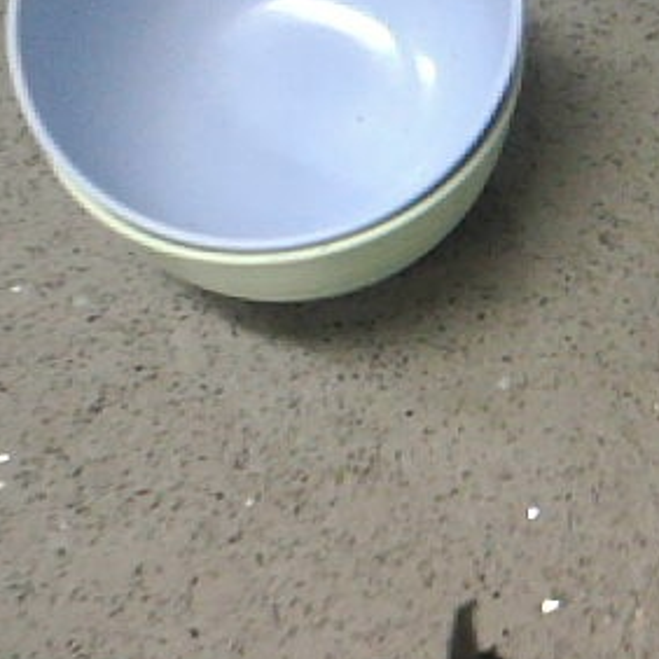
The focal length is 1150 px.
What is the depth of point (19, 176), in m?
0.38
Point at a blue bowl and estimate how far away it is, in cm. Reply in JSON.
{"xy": [267, 68], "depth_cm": 35.0}
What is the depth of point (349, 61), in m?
0.36
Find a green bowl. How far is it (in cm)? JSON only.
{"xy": [325, 260], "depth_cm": 28.7}
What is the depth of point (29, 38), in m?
0.30
